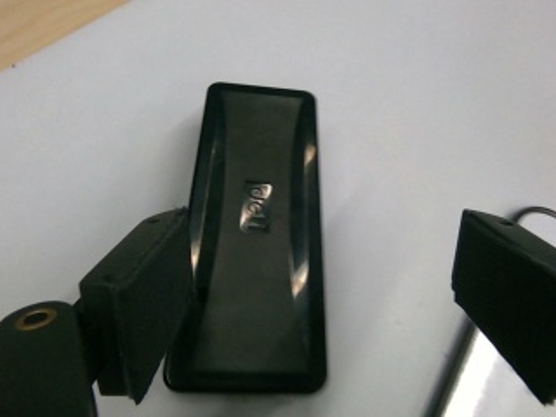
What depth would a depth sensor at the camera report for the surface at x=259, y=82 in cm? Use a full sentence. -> By my estimate, the surface at x=259, y=82 is 21.1 centimeters from the camera.
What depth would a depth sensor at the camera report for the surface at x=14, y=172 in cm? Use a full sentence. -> By my estimate, the surface at x=14, y=172 is 16.9 centimeters from the camera.
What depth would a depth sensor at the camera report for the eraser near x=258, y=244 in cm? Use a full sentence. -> By my estimate, the eraser near x=258, y=244 is 13.3 centimeters from the camera.
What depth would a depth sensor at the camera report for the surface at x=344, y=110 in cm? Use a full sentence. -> By my estimate, the surface at x=344, y=110 is 20.8 centimeters from the camera.
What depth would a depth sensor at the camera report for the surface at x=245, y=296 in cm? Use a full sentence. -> By my estimate, the surface at x=245, y=296 is 12.4 centimeters from the camera.
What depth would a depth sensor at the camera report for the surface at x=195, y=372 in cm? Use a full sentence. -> By my estimate, the surface at x=195, y=372 is 11.2 centimeters from the camera.
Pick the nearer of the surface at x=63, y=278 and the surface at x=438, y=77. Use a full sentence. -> Of the surface at x=438, y=77 and the surface at x=63, y=278, the one nearer the lens is the surface at x=63, y=278.
